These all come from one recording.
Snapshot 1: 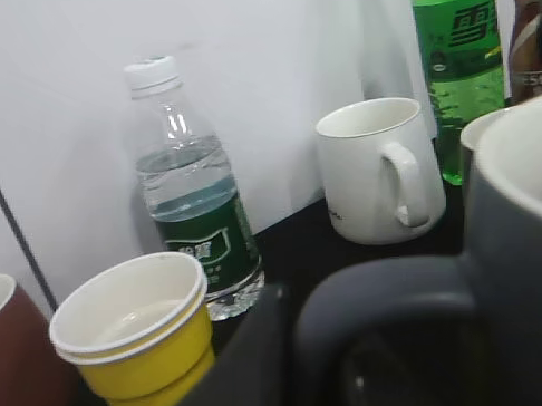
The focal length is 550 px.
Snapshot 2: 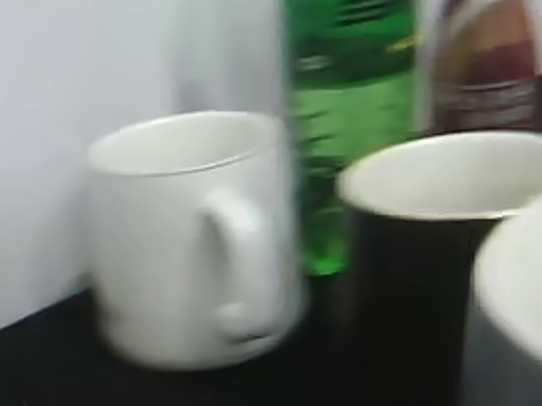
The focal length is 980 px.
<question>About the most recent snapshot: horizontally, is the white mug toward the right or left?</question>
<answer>Left</answer>
